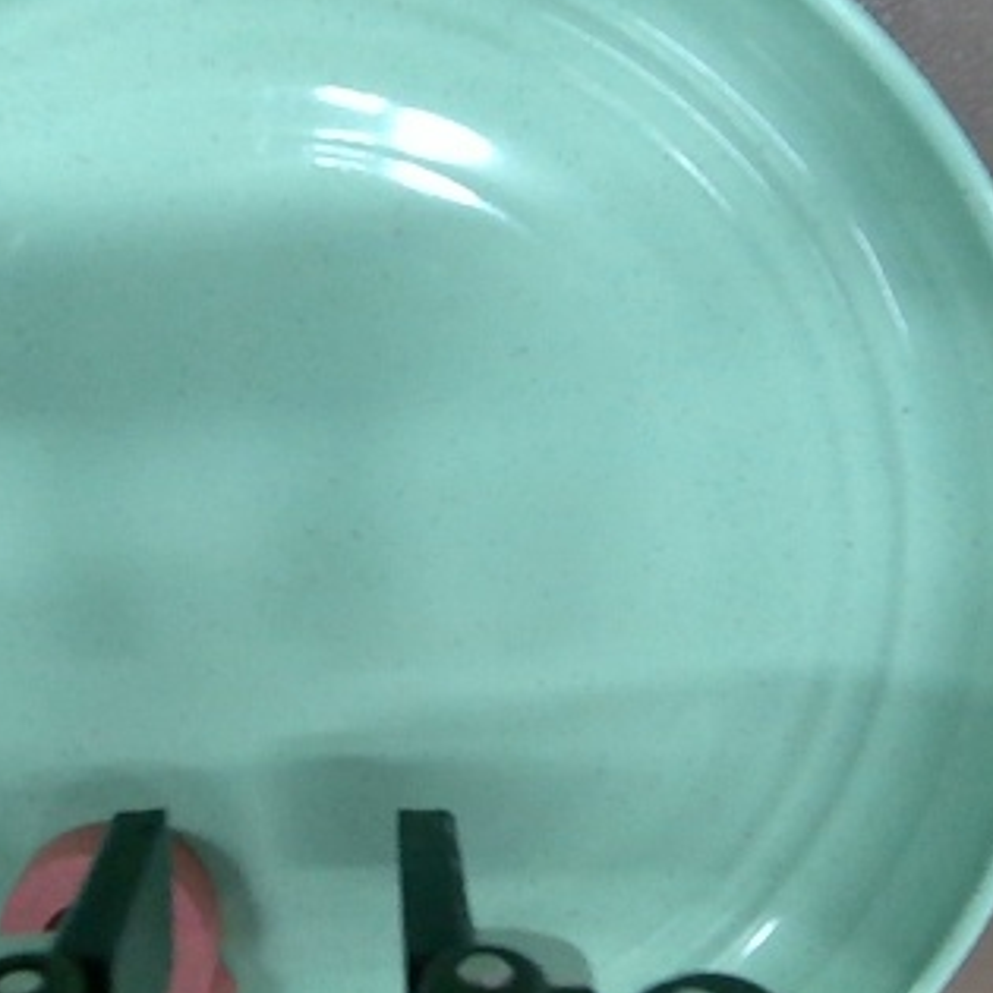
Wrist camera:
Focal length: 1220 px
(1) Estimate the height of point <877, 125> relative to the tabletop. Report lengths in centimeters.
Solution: 2.2 centimeters.
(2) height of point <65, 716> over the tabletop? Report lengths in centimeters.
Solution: 0.0 centimeters.
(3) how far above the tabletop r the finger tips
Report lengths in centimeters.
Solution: 1.7 centimeters.
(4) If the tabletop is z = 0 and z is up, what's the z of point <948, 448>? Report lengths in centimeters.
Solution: 1.5 centimeters.
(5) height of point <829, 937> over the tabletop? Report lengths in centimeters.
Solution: 1.5 centimeters.
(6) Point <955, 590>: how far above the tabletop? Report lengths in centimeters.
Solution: 1.5 centimeters.
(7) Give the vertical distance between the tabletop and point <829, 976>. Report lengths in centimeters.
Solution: 1.8 centimeters.
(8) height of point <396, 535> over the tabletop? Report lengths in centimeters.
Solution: 0.0 centimeters.
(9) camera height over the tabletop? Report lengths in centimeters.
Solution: 16.3 centimeters.
